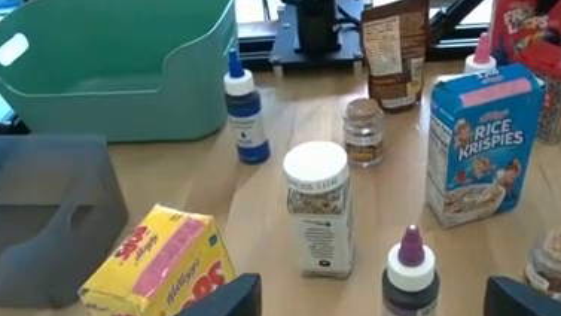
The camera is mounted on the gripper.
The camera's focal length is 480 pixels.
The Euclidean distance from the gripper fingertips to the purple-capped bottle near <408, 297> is 0.182 m.
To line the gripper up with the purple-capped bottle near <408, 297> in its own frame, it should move 0.037 m to the right and 0.089 m down.
